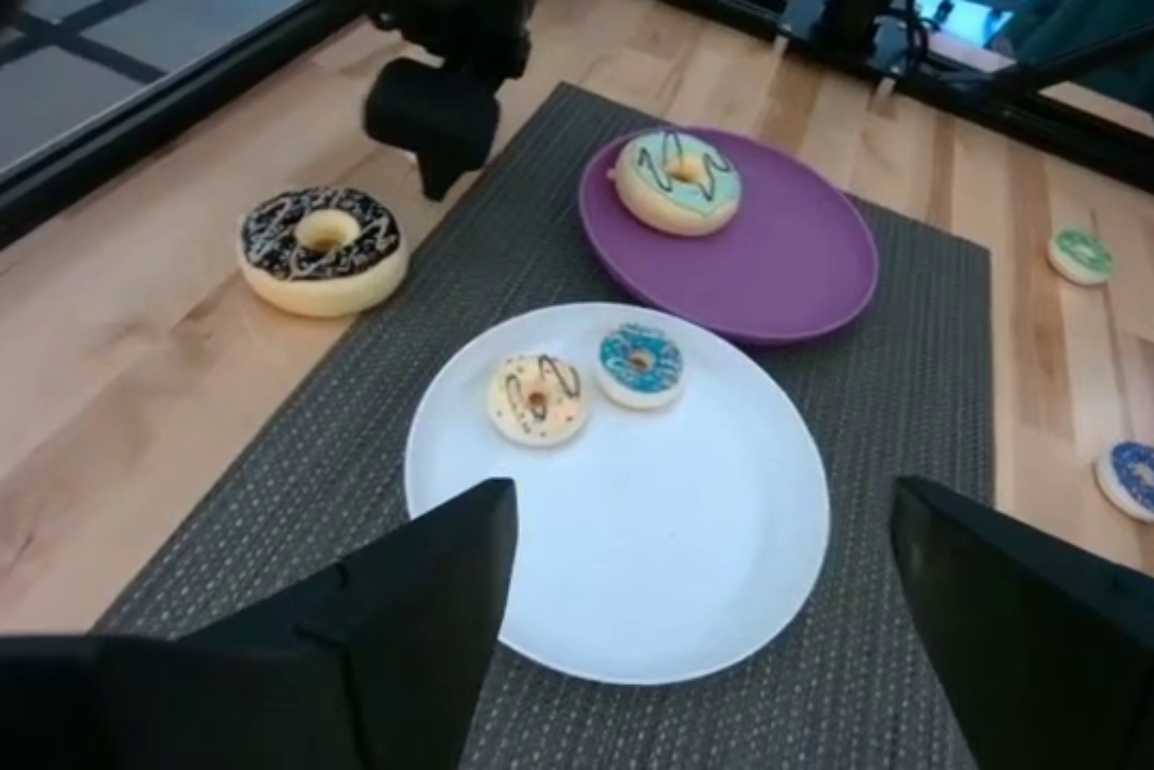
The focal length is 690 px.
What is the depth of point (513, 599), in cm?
28.7
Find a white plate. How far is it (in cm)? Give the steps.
Pixel: (676, 503)
Opposite edges: (506, 322), (742, 658)
Span in the image = √((742 − 506)² + (658 − 322)²) = 411 px
Actual span ≈ 19.5 cm
Depth = focal length × actual span / span in the image = 690 × 19.5 / 411 = 32.7 cm
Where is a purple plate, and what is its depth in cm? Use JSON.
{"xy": [772, 281], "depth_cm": 44.5}
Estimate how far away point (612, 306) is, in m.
0.375
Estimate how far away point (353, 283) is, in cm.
34.5
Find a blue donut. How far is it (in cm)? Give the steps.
Pixel: (633, 343)
Opposite edges: (613, 331), (669, 387)
Span in the image = √((669 − 613)² + (387 − 331)²) = 79 px
Actual span ≈ 4.2 cm
Depth = focal length × actual span / span in the image = 690 × 4.2 / 79 = 36.7 cm
